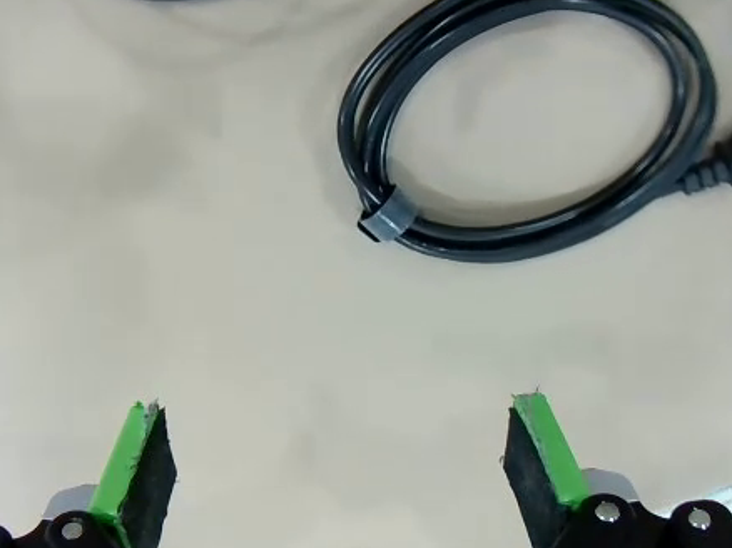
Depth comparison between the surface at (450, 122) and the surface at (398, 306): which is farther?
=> The surface at (398, 306)
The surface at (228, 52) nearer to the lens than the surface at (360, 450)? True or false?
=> True
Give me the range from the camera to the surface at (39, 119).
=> Approx. 8.4 in
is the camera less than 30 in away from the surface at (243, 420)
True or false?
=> True
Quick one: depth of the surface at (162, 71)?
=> Approx. 8.3 in
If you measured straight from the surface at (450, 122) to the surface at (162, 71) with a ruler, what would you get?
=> Approx. 4.4 in
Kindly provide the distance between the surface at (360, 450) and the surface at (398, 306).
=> Approx. 3.4 in
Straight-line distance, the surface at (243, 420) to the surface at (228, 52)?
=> Approx. 6.8 in
